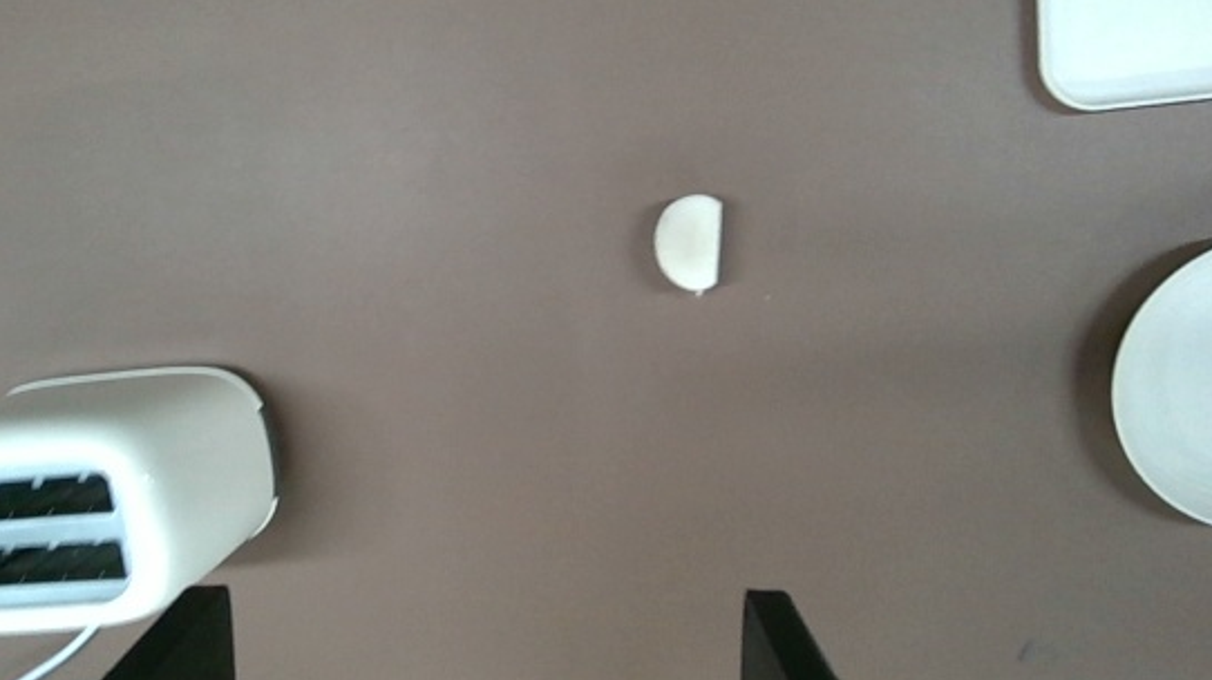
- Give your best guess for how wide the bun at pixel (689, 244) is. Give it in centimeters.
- 4.5 centimeters
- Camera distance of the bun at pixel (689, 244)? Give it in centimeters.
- 59.0 centimeters
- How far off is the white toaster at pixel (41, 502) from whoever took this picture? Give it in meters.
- 0.560 meters
